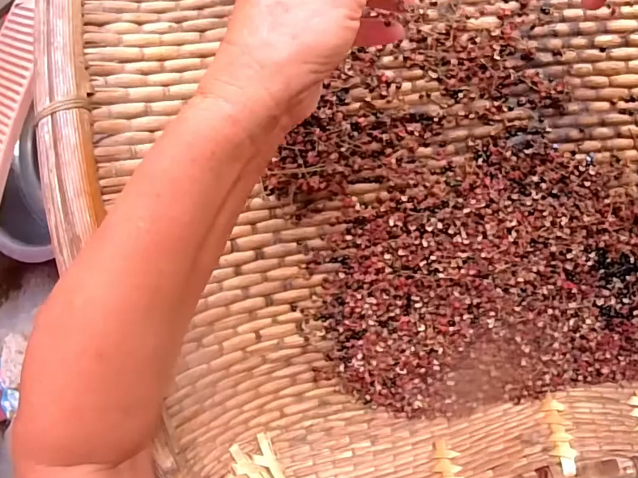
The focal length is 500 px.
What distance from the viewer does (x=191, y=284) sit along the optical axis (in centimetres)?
22.0

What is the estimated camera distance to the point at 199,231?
0.673 ft

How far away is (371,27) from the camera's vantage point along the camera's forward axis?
24.2 centimetres

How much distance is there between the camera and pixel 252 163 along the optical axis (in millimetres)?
209

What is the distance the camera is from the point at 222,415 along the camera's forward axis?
34.1 cm

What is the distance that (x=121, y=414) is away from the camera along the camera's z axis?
0.721ft

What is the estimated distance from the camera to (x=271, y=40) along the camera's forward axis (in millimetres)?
181

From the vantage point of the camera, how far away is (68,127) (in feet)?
0.885

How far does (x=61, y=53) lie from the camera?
10.55 inches
